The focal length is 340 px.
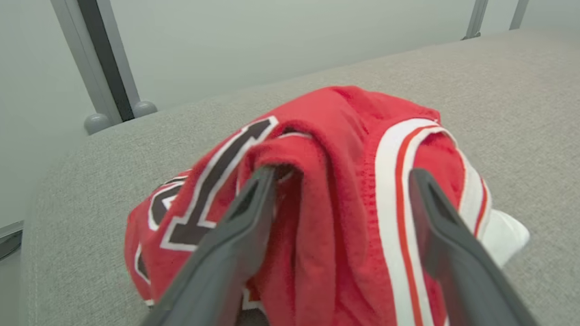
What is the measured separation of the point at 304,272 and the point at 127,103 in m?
0.657

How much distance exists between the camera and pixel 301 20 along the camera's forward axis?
74.8 centimetres

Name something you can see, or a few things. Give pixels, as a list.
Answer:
- clothing [348,245]

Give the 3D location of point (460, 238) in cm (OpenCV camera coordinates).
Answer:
(4.0, 1.8, 7.3)

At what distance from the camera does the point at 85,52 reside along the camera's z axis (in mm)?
587

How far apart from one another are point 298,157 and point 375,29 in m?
0.883

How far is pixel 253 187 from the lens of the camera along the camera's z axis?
9.5 centimetres

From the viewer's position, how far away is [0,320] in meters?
0.612

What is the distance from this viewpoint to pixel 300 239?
0.108 m

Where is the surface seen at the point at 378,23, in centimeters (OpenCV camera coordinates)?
(23.5, -37.5, 86.4)

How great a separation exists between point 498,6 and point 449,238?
1.278 meters

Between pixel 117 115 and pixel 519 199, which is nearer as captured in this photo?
pixel 519 199

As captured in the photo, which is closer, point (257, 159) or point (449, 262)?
point (449, 262)

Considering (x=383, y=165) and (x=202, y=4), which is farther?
(x=202, y=4)

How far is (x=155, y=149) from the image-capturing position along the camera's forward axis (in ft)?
1.156

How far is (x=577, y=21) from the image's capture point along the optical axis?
814 millimetres

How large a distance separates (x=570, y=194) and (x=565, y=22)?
0.917 m

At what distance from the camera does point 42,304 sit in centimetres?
24.9
